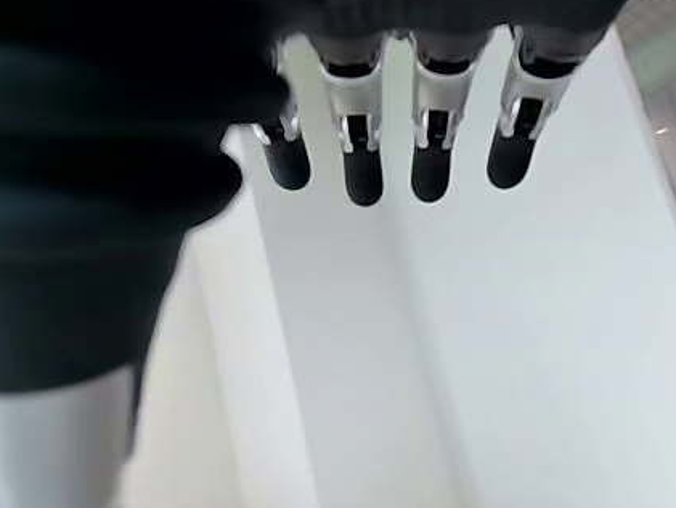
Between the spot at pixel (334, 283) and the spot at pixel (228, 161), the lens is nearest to the spot at pixel (228, 161).
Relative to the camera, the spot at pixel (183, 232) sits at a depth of 8 cm.
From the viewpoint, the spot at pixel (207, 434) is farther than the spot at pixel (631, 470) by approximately 65 cm.
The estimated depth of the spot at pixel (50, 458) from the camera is 9 cm.
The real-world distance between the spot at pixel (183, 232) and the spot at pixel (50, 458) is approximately 4 cm.
